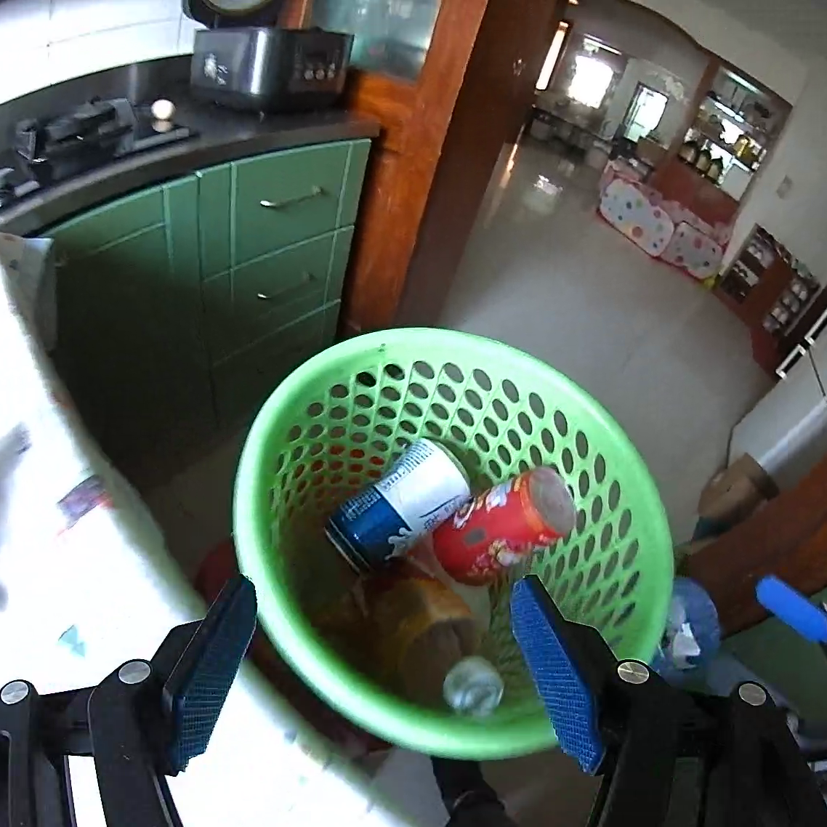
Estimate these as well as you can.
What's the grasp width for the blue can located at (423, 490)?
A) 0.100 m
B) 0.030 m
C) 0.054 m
C)
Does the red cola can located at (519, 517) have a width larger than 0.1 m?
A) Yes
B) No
B)
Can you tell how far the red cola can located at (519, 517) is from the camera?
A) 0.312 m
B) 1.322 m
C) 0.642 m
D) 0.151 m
A)
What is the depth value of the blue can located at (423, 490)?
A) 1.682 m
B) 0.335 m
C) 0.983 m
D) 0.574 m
B)
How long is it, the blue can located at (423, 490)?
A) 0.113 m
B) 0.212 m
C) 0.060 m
A)
